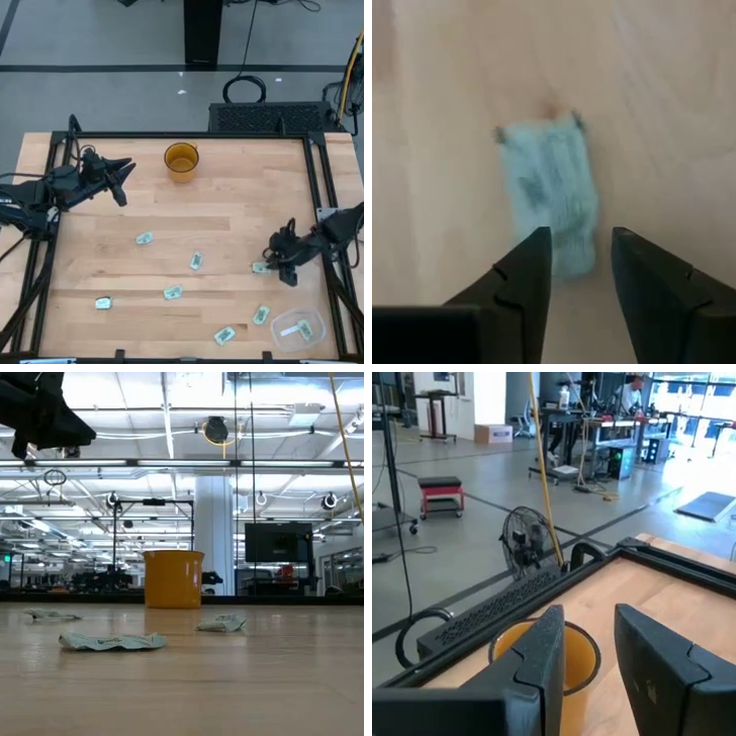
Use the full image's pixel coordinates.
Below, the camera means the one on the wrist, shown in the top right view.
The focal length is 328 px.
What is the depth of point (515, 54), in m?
0.137
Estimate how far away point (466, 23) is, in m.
0.150
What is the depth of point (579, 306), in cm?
11.0
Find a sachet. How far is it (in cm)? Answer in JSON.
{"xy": [549, 192], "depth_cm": 12.0}
